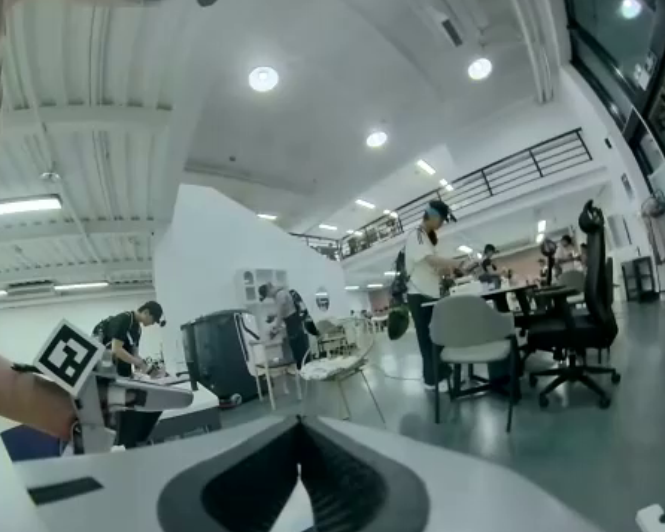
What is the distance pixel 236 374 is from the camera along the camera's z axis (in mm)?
2047

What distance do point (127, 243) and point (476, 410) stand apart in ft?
15.869

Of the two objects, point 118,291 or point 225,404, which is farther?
point 118,291

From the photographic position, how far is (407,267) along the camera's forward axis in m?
1.806

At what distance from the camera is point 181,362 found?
1971mm

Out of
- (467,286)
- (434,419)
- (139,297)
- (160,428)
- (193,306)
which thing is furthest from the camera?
(139,297)

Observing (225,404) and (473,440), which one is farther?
(225,404)

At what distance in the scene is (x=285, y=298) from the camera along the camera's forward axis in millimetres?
3404

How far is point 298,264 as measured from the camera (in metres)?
4.448

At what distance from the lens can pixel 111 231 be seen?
2.174 m

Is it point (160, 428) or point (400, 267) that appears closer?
point (160, 428)

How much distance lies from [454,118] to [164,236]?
6669 mm

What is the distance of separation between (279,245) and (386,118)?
4.253 meters

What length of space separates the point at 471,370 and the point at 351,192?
6.918 m

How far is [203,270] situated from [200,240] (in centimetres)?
49.7

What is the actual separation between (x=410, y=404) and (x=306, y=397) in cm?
107.2

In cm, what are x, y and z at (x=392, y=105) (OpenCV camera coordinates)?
(149.5, -387.9, 498.2)

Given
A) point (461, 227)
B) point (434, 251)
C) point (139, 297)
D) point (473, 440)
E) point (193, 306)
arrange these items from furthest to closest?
point (461, 227)
point (139, 297)
point (193, 306)
point (434, 251)
point (473, 440)

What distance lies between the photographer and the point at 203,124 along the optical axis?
4.264 metres

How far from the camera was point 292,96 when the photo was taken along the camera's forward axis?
435.8 centimetres

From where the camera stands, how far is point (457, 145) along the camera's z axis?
5.568 meters

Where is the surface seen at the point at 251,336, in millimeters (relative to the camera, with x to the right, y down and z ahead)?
(-901, 769, 2308)

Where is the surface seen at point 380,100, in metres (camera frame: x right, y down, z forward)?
(1.188, -3.882, 4.843)
